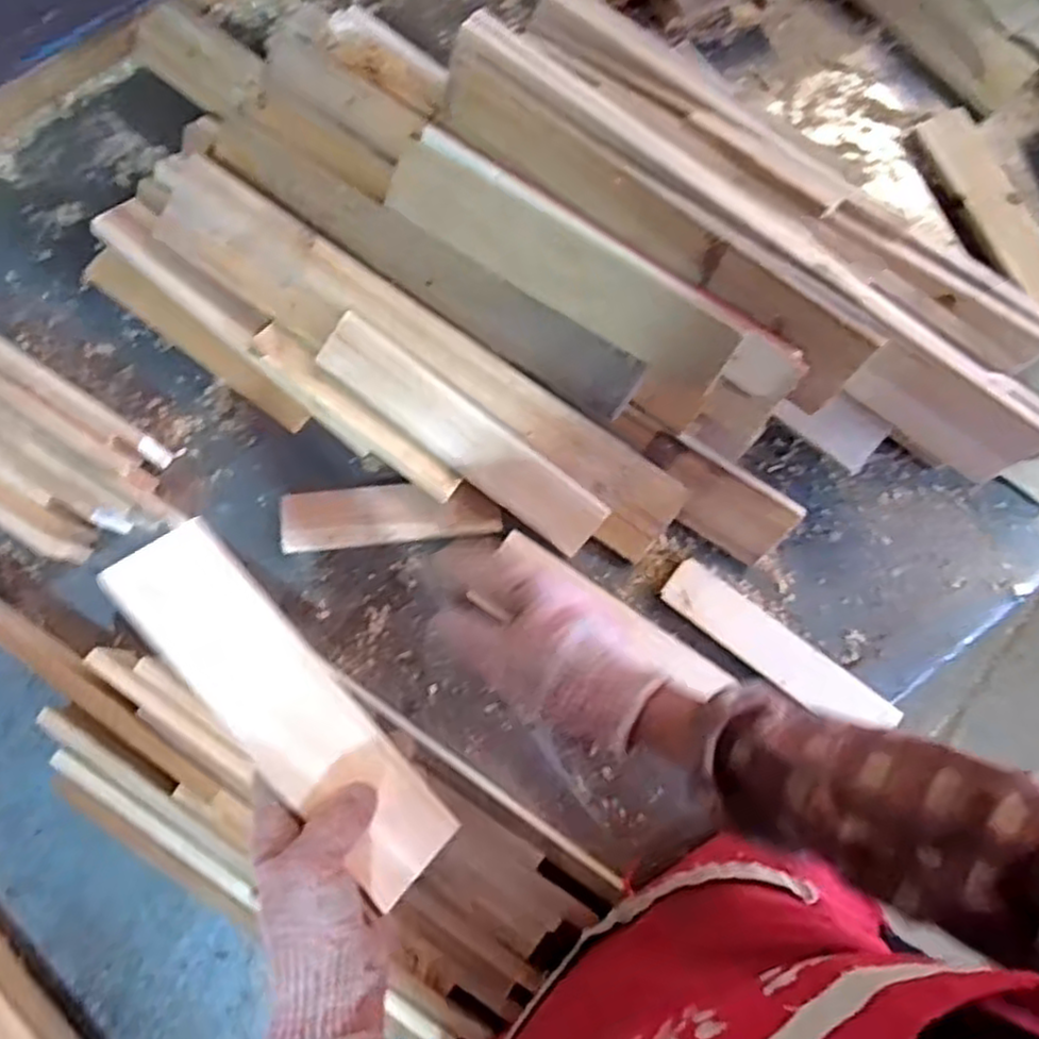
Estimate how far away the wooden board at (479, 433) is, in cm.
65.6
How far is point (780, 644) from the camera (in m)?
0.643
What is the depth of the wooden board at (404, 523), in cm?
67.3
